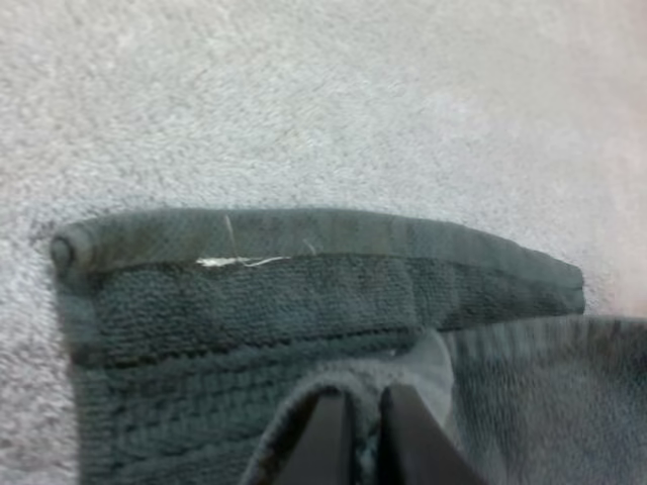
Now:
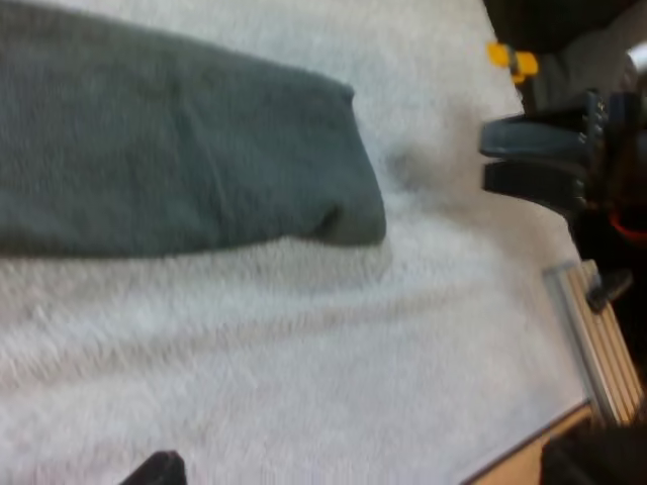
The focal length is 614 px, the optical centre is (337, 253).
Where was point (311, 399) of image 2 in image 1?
out of view
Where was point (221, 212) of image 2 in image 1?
out of view
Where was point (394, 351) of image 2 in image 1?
out of view
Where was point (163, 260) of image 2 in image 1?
out of view
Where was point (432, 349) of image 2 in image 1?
out of view
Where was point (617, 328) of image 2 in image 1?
out of view
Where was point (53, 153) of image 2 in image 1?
out of view
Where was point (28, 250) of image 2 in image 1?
out of view
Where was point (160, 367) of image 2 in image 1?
out of view
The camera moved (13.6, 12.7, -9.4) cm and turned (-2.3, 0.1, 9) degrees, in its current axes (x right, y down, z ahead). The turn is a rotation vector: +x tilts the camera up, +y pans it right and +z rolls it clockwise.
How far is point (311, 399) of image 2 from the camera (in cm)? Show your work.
Match in image 1: out of view, so can't triangulate
Depth by eye: about 33.0 cm
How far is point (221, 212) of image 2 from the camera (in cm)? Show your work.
Match in image 1: out of view, so can't triangulate
Depth by eye: about 31.3 cm
